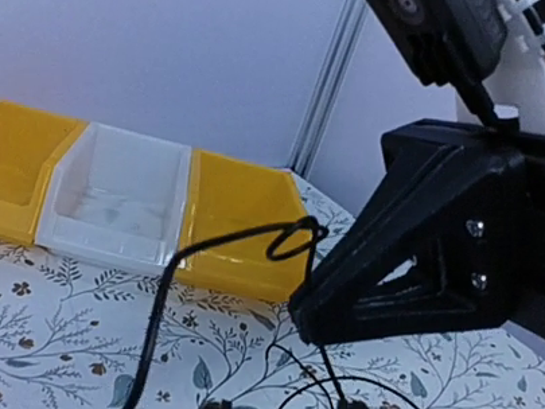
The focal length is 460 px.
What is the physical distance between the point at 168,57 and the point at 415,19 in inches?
20.42

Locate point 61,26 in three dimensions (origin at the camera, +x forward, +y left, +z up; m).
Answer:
(0.482, 0.255, 0.211)

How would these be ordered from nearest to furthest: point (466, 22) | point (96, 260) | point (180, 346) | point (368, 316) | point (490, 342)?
point (466, 22) → point (368, 316) → point (180, 346) → point (96, 260) → point (490, 342)

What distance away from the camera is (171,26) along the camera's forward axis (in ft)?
1.88

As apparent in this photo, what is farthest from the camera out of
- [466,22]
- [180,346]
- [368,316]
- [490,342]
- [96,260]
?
[490,342]

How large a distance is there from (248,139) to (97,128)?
1.047ft

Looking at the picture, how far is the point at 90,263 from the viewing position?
390 mm

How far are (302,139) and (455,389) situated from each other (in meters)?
0.55

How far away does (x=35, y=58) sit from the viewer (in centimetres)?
48.2

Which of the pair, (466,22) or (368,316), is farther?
(368,316)

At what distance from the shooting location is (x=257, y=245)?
51.7 cm

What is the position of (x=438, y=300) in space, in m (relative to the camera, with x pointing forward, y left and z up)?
(0.155, -0.059, -0.035)

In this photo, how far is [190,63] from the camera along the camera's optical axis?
0.62 meters

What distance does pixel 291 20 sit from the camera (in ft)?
2.25

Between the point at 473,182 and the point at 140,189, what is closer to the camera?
the point at 473,182

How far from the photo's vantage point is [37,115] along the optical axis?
46.0 centimetres

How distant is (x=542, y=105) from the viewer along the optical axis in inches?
5.47

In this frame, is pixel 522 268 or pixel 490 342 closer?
pixel 522 268

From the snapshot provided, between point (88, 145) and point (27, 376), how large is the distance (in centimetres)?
26.3

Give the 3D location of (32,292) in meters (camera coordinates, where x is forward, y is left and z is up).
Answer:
(0.333, 0.193, -0.072)

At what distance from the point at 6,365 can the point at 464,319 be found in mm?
279

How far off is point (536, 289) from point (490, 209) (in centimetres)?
3.7

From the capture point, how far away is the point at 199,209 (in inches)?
20.78
